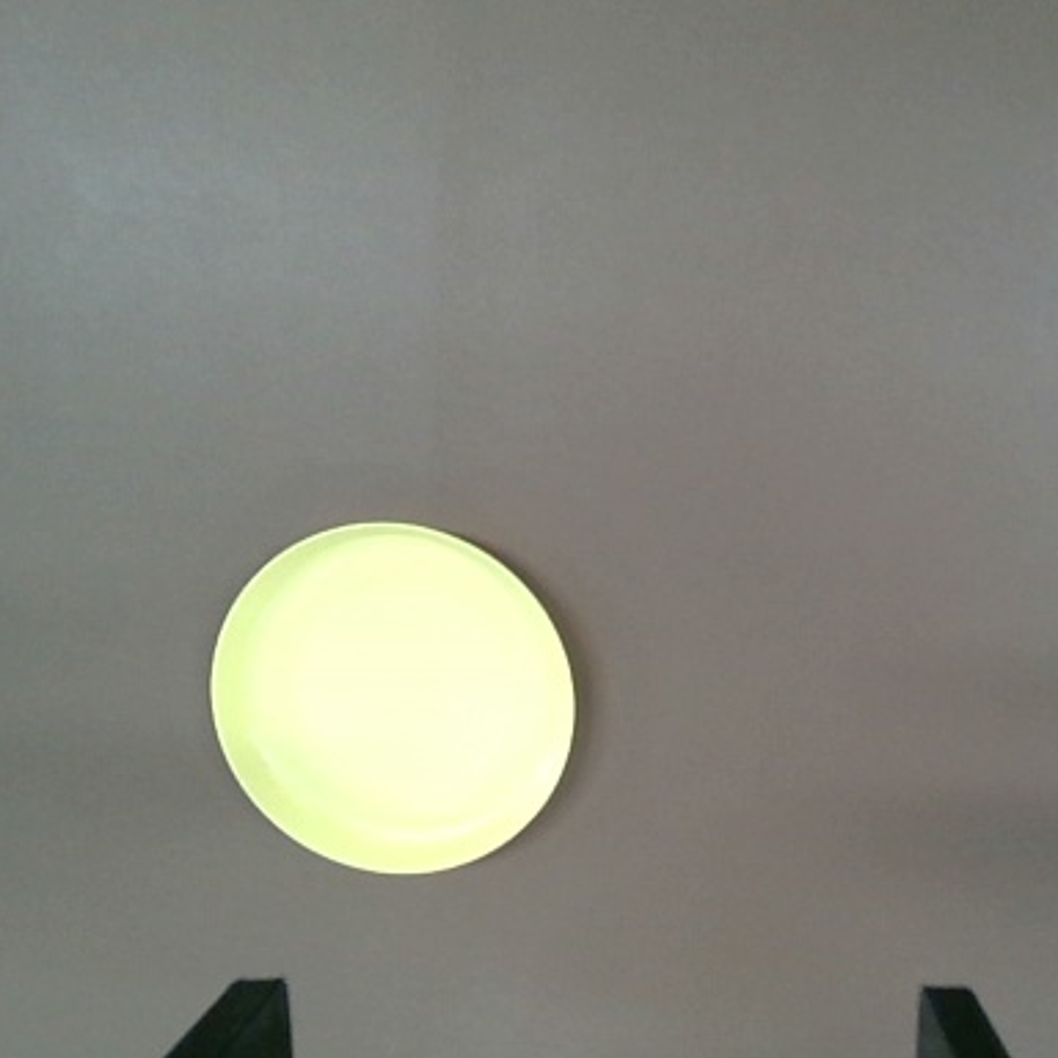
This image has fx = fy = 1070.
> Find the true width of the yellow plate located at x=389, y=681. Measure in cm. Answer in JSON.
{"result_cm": 18.5}
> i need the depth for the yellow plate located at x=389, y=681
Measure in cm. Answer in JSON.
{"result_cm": 55.2}
